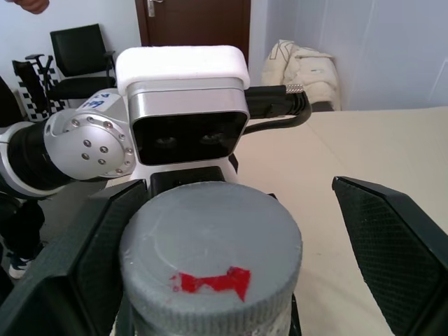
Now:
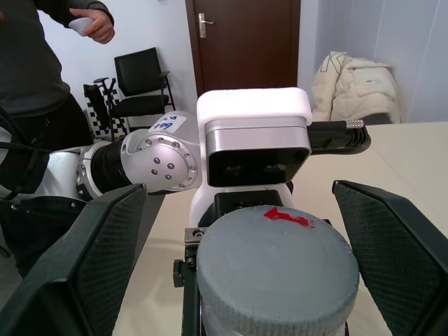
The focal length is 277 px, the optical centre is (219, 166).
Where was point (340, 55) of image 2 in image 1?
[288, 44]
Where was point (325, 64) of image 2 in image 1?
[274, 51]
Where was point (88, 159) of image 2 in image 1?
[4, 143]
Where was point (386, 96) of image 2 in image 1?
[328, 85]
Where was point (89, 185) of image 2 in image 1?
[6, 173]
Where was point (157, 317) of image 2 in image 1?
hidden
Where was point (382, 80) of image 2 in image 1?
[325, 69]
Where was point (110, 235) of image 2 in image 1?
on the gripper
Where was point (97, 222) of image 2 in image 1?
on the gripper
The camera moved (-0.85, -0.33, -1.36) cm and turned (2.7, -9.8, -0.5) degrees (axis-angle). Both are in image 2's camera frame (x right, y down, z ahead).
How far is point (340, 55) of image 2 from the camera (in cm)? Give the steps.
Match in image 1: (288, 44)
Lens distortion: small
Without the rotation = (288, 44) rotated by (-2.7, 9.8, 0.5) degrees = (340, 53)
Disparity in y = 53 - 55 = -2 px, too small to triangulate
Depth by eye ≈ 120.9 cm
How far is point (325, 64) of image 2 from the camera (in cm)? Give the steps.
Match in image 1: (274, 51)
Lens distortion: small
Without the rotation = (274, 51) rotated by (-2.7, 9.8, 0.5) degrees = (325, 61)
Disparity in y = 61 - 64 = -3 px, too small to triangulate
Depth by eye ≈ 125.7 cm
